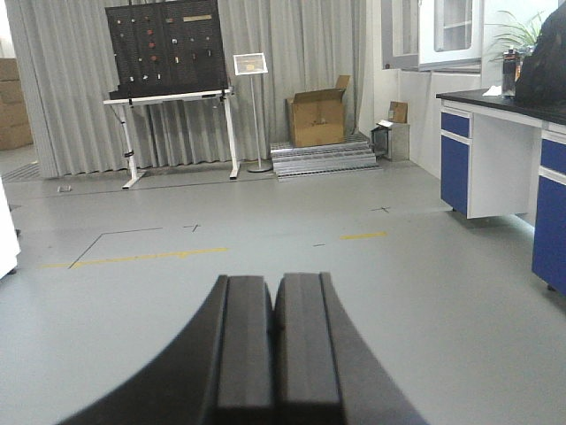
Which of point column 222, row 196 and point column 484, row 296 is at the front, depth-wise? point column 484, row 296
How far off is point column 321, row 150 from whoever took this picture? around 13.9 ft
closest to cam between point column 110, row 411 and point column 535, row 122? point column 110, row 411
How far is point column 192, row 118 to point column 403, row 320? around 11.5 ft
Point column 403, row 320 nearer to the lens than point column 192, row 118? yes
